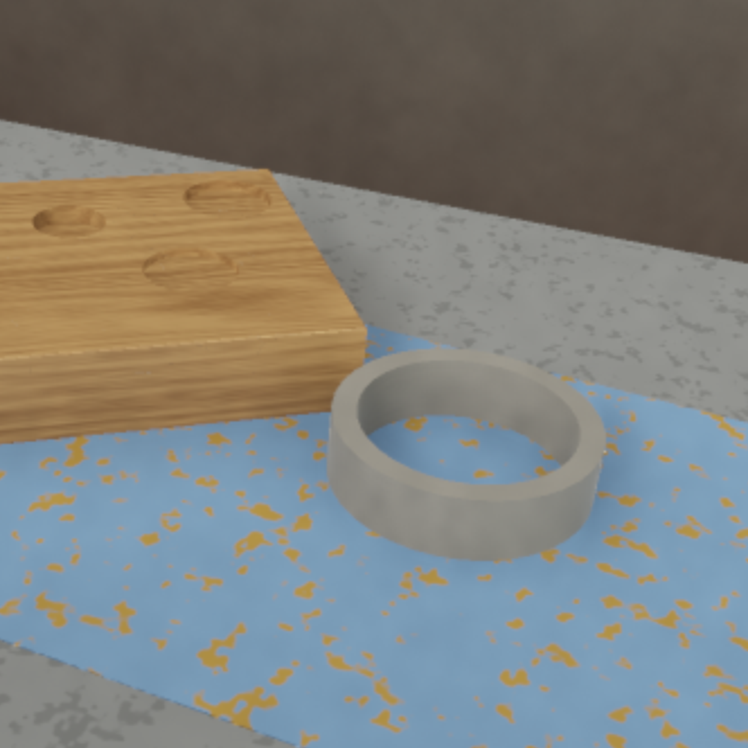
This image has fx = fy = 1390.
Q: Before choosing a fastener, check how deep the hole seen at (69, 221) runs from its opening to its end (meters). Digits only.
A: 0.007
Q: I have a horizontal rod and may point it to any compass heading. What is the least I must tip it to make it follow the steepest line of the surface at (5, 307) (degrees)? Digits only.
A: 0
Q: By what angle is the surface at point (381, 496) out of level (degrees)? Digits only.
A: 90
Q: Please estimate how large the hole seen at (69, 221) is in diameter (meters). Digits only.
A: 0.029
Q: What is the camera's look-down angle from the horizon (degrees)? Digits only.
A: 31
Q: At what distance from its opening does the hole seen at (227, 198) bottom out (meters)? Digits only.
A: 0.005
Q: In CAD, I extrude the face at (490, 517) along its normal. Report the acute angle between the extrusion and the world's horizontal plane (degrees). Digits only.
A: 0
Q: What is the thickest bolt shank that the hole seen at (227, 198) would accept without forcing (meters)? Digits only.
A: 0.037
